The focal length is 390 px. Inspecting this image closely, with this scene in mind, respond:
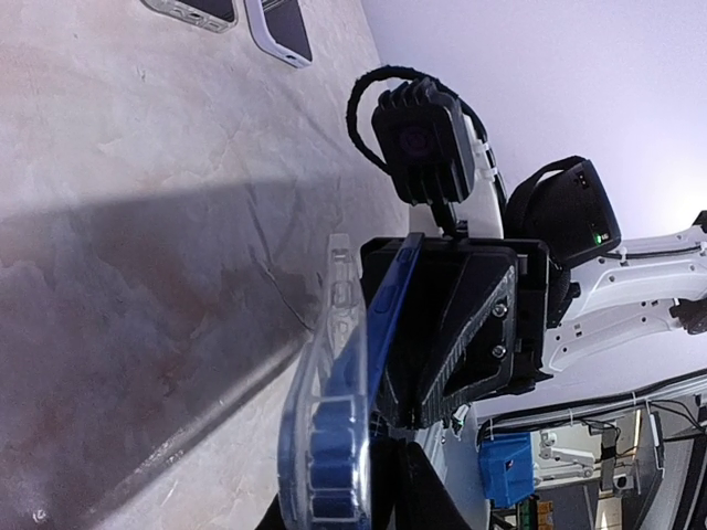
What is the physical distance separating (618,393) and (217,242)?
0.846 m

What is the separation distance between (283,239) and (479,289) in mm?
117

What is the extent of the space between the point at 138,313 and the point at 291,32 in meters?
0.233

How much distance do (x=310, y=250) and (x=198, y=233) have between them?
0.328 feet

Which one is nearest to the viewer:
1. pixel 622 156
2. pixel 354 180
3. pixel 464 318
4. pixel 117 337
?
pixel 117 337

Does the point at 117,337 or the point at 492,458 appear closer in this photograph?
the point at 117,337

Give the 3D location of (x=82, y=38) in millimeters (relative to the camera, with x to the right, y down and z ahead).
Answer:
(-102, -86, 104)

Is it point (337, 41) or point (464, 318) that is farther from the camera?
point (337, 41)

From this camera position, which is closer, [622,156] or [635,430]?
[622,156]

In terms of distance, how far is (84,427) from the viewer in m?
0.089

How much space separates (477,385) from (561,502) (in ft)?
13.855

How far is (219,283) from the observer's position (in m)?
0.163

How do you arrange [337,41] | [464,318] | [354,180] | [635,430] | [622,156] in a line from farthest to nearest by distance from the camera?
1. [635,430]
2. [622,156]
3. [337,41]
4. [354,180]
5. [464,318]

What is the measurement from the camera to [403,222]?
1.632ft

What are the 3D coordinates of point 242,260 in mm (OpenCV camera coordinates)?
(-53, -3, 181)

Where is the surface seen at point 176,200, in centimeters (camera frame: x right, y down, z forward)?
(-7.3, -2.7, 14.6)

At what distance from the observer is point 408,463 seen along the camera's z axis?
0.076 metres

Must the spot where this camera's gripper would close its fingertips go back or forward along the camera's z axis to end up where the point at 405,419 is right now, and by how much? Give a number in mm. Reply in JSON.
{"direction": "forward", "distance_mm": 28}

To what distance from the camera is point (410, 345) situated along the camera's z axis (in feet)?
0.469

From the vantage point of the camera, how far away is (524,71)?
0.610 m

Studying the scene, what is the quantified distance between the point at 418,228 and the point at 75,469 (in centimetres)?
18.7

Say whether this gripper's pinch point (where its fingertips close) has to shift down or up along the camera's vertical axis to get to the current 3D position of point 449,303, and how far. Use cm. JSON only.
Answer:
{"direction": "up", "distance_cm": 3.6}

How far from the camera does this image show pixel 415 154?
0.523 ft

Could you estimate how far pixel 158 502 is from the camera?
4.09 inches

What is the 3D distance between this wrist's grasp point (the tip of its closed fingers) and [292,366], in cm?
11.3

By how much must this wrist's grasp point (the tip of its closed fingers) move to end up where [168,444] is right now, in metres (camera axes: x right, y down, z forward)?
(-0.067, 0.012, 0.022)

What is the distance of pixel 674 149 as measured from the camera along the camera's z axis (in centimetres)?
53.9
